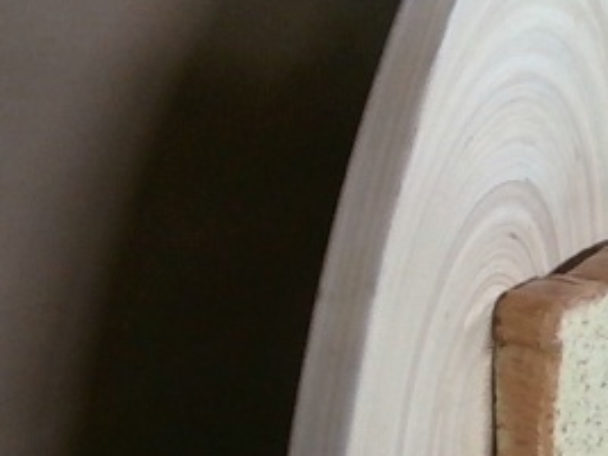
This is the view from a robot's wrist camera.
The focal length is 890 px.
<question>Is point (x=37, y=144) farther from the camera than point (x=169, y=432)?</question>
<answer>no</answer>
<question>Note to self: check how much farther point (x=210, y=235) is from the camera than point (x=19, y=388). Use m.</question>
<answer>approx. 0.034 m</answer>
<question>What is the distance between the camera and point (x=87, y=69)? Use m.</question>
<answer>approx. 0.124 m</answer>
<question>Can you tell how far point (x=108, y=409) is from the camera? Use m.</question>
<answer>approx. 0.131 m</answer>
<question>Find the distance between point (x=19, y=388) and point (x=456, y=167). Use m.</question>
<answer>approx. 0.102 m</answer>
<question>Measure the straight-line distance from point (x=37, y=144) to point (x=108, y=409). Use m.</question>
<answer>approx. 0.040 m</answer>
